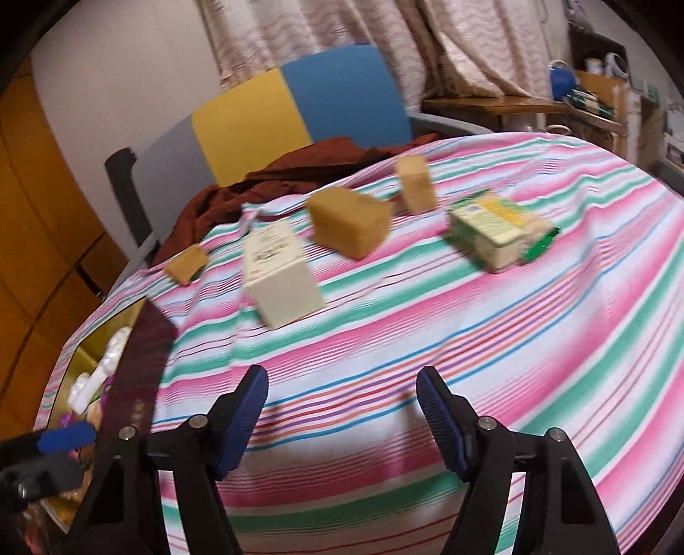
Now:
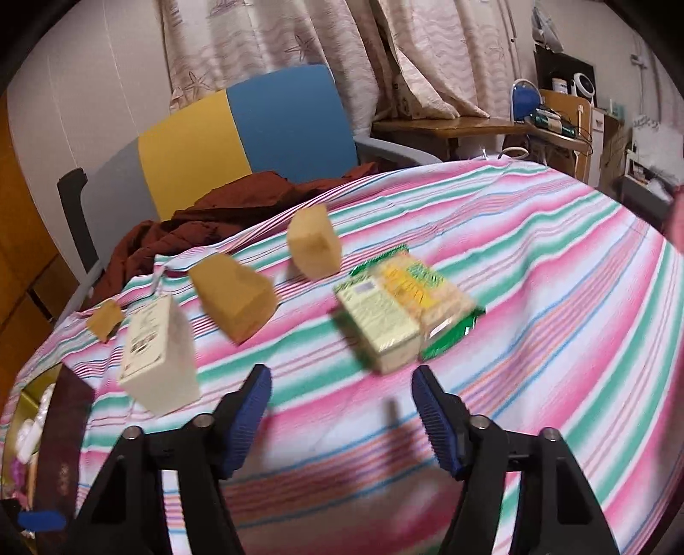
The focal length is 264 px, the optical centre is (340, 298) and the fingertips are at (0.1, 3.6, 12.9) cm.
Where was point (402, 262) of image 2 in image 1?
[491, 198]
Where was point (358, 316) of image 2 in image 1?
[476, 223]
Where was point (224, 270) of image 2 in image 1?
[345, 197]
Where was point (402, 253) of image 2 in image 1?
[489, 194]
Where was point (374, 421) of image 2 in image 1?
[497, 304]
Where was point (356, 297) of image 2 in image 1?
[470, 213]
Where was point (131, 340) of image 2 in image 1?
[252, 253]
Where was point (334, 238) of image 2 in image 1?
[430, 182]
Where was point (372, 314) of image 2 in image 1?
[487, 223]
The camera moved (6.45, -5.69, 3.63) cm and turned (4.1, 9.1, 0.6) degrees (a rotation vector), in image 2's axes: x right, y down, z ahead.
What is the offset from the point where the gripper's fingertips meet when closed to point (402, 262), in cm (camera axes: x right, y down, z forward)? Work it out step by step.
Same point in image 1: (491, 198)
Lens distortion: too large to triangulate
Depth by eye ≈ 21.5 cm
Right of the camera = (x − centre x) × depth ÷ focal length = (402 − 340) × 21.5 ÷ 264 = 5.0 cm
Down from the camera = (y − centre y) × depth ÷ focal length = (262 − 298) × 21.5 ÷ 264 = -2.9 cm
From the fingertips = (right, down, depth) − fingertips = (5.0, -2.9, 21.5) − (0.1, 3.6, 12.9) = (4.9, -6.5, 8.6) cm
Is that point where the fingertips would close? no
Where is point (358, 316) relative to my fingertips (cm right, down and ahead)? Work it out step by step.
Same point in image 1: (476, 223)
Lens distortion: too large to triangulate
Depth by eye ≈ 16.7 cm
Right of the camera = (x − centre x) × depth ÷ focal length = (358 − 340) × 16.7 ÷ 264 = 1.1 cm
Down from the camera = (y − centre y) × depth ÷ focal length = (316 − 298) × 16.7 ÷ 264 = 1.1 cm
From the fingertips = (right, down, depth) − fingertips = (1.1, 1.1, 16.7) − (0.1, 3.6, 12.9) = (1.0, -2.5, 3.8) cm
Is that point where the fingertips would close? no
